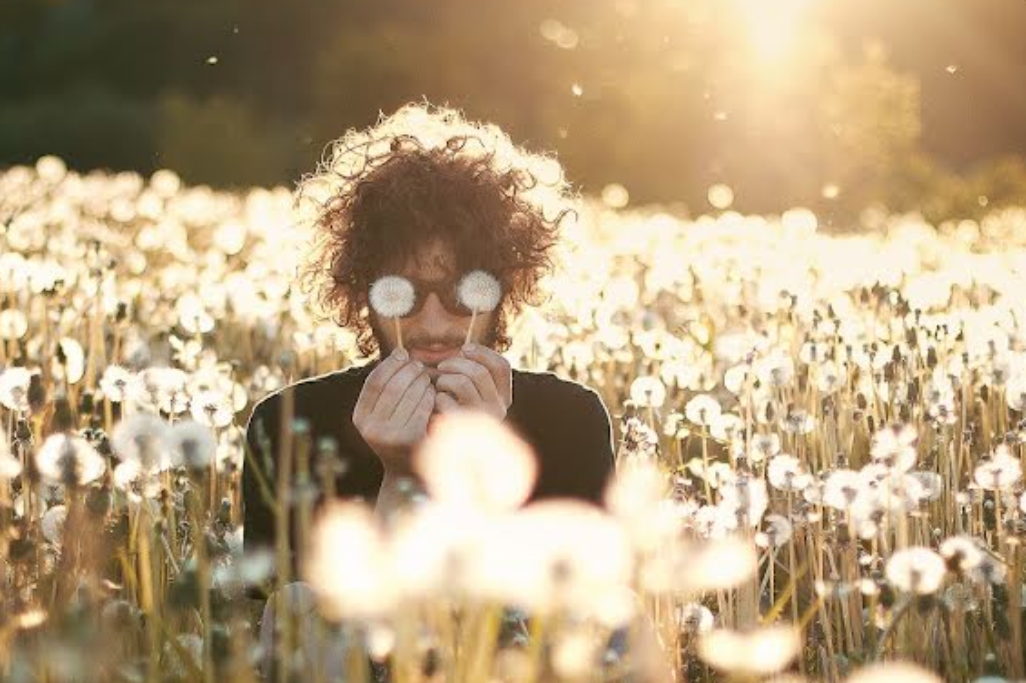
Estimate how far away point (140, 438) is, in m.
2.318
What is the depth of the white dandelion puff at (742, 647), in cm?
183.5
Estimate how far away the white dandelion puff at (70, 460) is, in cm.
223.0
